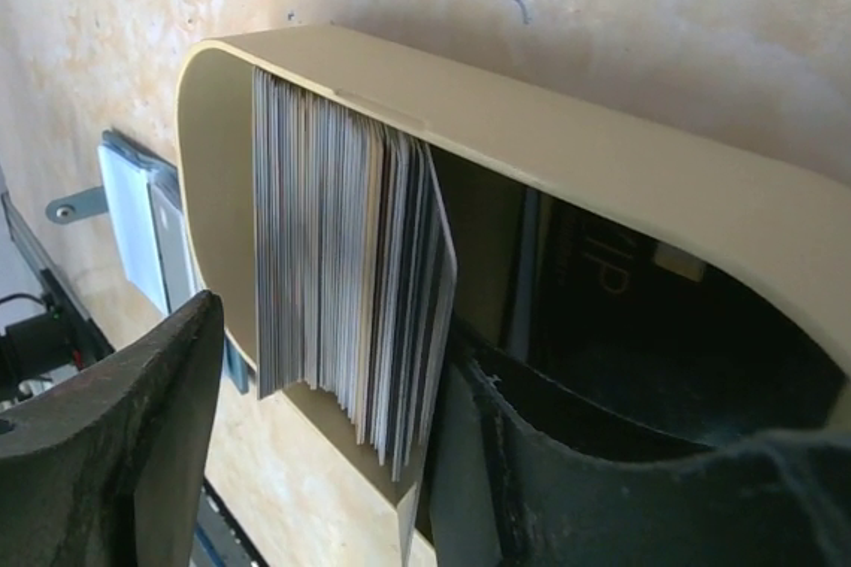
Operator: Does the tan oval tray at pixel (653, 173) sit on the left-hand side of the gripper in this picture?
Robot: No.
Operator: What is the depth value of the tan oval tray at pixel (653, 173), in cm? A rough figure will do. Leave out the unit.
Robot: 9
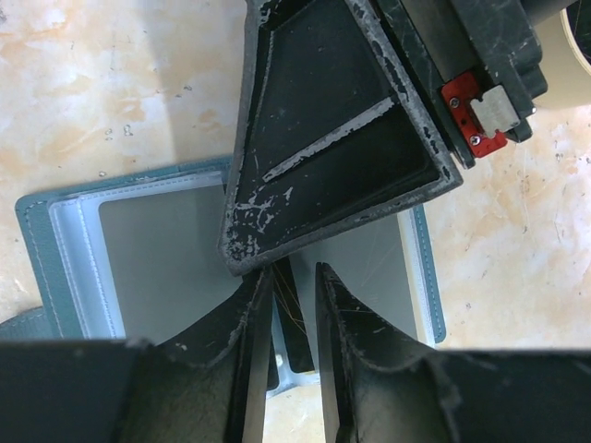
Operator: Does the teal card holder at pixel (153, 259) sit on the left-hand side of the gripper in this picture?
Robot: Yes.
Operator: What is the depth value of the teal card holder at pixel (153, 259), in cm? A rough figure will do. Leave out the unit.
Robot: 15
